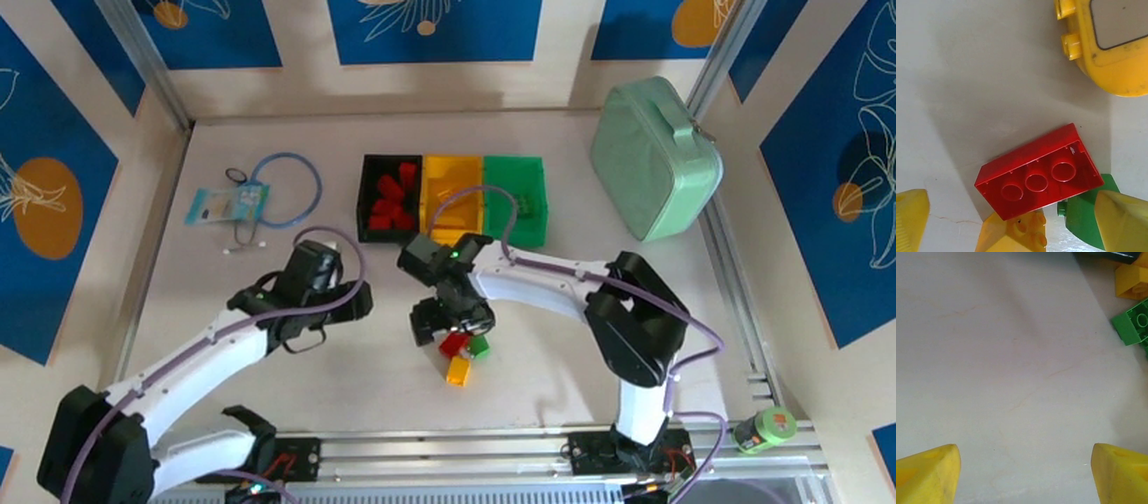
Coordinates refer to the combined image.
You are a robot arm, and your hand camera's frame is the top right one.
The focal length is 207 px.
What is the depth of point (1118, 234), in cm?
7.6
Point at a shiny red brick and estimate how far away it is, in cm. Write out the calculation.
Position in the image: (1040, 178)
Edges: (1021, 147), (1049, 204)
Span in pixels = √((1049 − 1021)² + (204 − 147)²) = 64 px
Actual span ≈ 3.6 cm
Distance from the camera = focal length × actual span / span in pixels = 207 × 3.6 / 64 = 11.6 cm
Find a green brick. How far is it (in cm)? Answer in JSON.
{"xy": [1082, 212], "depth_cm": 11.7}
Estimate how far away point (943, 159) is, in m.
0.14
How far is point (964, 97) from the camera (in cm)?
12.0
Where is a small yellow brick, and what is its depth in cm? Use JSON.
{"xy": [1015, 231], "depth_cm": 12.3}
